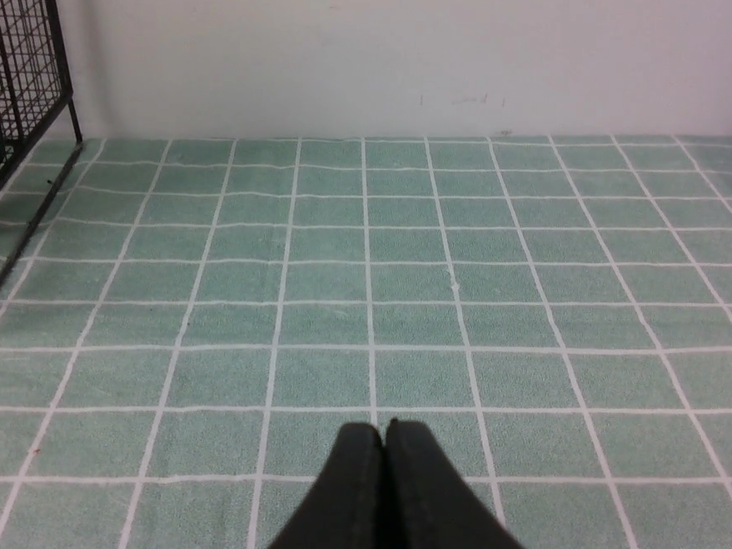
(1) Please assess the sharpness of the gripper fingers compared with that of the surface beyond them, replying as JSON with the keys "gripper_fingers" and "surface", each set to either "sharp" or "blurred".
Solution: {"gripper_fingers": "blurred", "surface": "sharp"}
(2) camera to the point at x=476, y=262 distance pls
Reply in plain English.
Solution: That's 45.6 cm.
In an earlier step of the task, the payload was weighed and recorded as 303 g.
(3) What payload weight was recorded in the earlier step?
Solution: 303 g
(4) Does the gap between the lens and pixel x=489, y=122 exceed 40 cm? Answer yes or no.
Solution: yes
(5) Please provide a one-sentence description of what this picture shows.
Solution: The picture shows a largely empty green surface marked with a grid of pale lines in front of a plain whitish wall, with part of a black wire-mesh object at the left and dark gripper fingers at the bottom.
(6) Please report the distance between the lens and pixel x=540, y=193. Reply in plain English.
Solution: I'd say 53.0 cm.
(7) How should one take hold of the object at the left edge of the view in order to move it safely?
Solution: It should be held by its thicker outer frame rather than by the thin wires.
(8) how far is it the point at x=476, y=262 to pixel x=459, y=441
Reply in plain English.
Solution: Somewhere around 14.5 cm.
